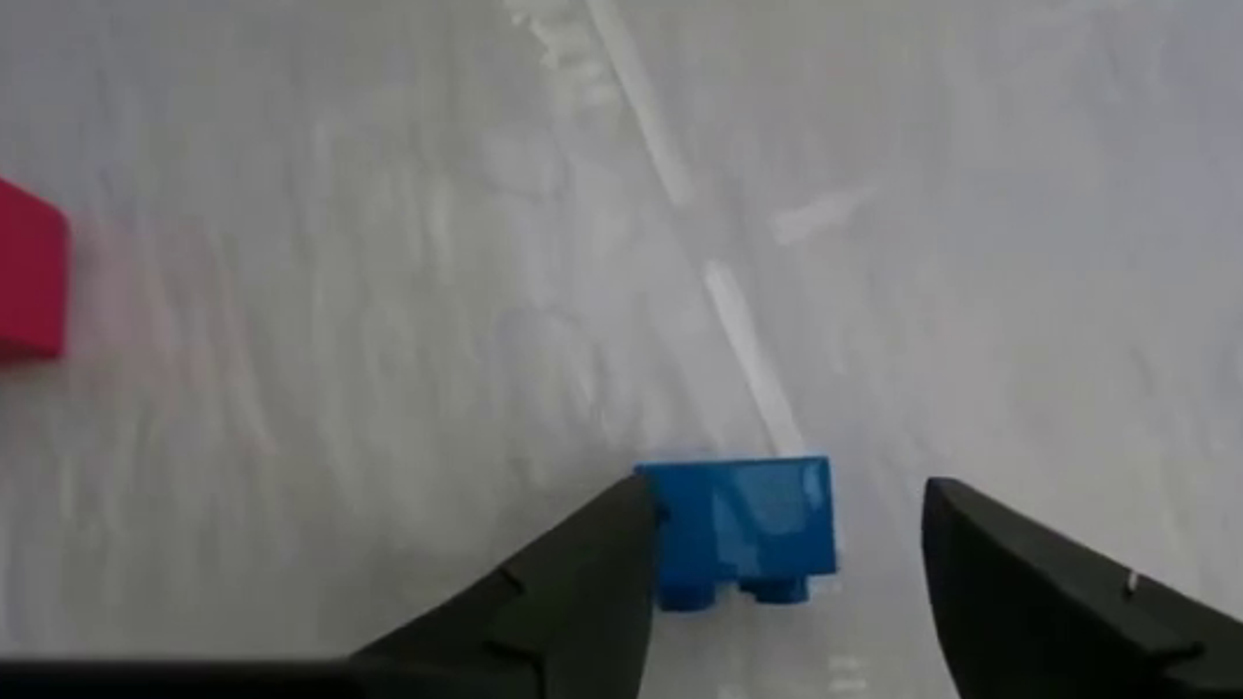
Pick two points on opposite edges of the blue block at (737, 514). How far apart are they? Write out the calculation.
Real size ≈ 2.0 cm
Endpoints: (733, 461), (743, 588)
Size in pixels = √((743 - 733)² + (588 - 461)²) = 127 px
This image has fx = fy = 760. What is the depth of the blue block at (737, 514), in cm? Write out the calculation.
Distance from the camera = focal length · real size / size in pixels = 760 · 2.0 / 127 = 12.0 cm
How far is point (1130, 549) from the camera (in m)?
0.168
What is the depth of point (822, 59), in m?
0.180
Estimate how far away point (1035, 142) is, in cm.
18.4
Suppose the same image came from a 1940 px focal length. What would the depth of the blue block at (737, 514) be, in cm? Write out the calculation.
Distance from the camera = focal length · real size / size in pixels = 1940 · 2.0 / 127 = 30.6 cm
